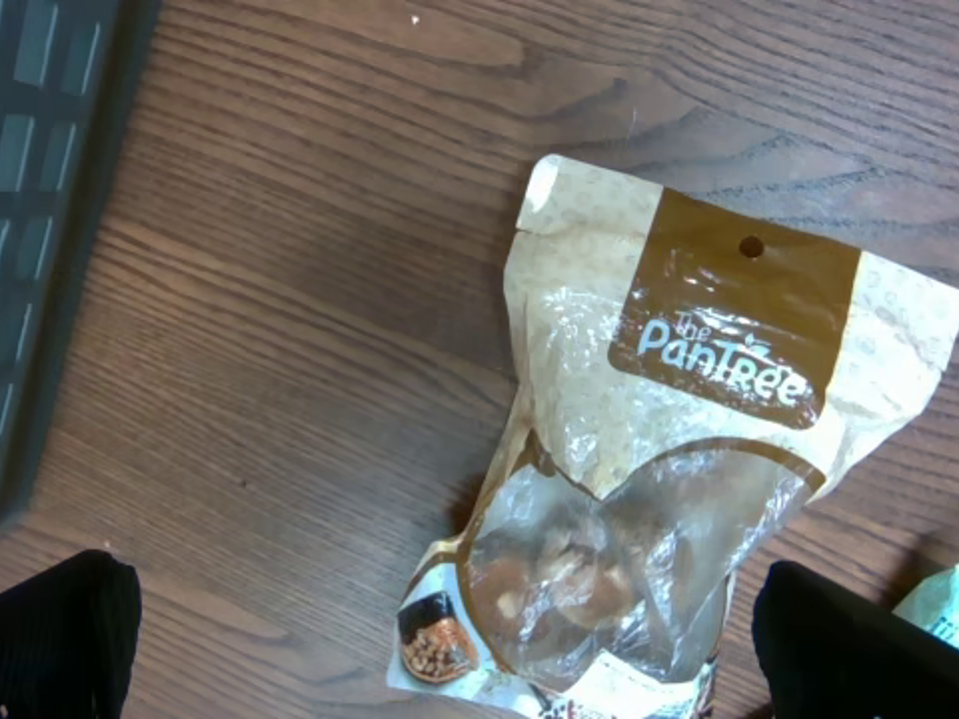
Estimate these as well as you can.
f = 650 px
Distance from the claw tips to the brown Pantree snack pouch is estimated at 6.1 inches.
